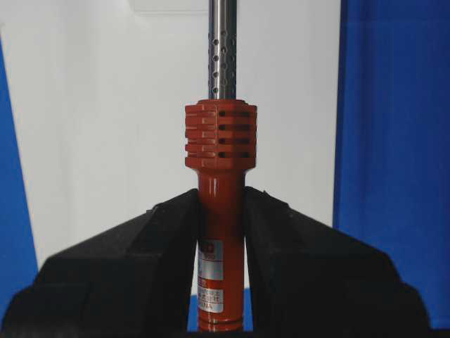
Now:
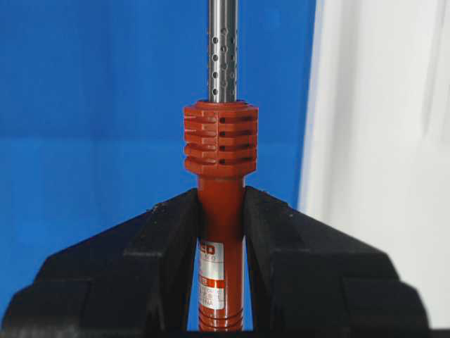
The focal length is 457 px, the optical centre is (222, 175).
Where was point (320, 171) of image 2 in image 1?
[13, 49]
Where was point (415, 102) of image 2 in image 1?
out of view
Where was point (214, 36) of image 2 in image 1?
moved
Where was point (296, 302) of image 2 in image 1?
on the gripper
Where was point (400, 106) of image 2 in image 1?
out of view
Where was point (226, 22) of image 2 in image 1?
moved
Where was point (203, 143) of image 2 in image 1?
moved
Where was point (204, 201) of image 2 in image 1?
moved
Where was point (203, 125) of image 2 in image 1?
moved
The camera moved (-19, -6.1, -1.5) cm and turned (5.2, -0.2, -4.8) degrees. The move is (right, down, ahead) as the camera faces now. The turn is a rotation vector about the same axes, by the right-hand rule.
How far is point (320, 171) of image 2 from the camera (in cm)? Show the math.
Match in image 1: (13, 49)
Lens distortion: small
With the camera's turn undone = (13, 49) rotated by (-5.2, 0.2, 4.8) degrees = (29, 76)
Shift in x = 29 - 320 = -291 px
Pixels from centre = 29 - 222 = -193 px
Depth = (focal length * move right - pixels from centre * move ahead) / shift = (457 * (-19) - (-193) * (-1.5)) / (-291) = (-8683 - 289.5) / (-291) = -8972.5 / (-291) = 30.8 cm
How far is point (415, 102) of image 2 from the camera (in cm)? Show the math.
Match in image 1: out of view, so can't triangulate
Depth: about 30.7 cm
